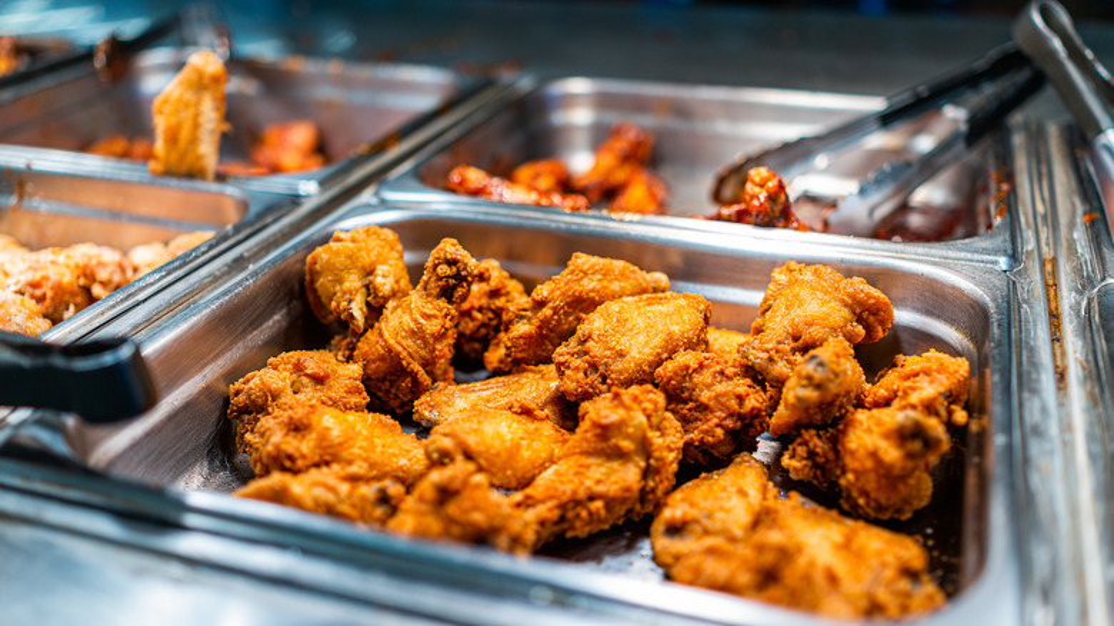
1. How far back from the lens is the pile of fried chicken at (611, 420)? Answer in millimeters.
~280 millimetres
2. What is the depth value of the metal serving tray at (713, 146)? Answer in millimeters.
~554 millimetres
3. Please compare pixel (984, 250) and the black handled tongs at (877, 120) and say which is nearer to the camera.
Pixel (984, 250)
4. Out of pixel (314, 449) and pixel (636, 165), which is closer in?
Pixel (314, 449)
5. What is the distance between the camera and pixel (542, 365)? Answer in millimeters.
~353 millimetres
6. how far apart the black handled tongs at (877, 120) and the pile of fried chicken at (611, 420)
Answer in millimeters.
~244 millimetres
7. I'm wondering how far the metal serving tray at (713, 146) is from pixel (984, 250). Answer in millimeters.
~234 millimetres
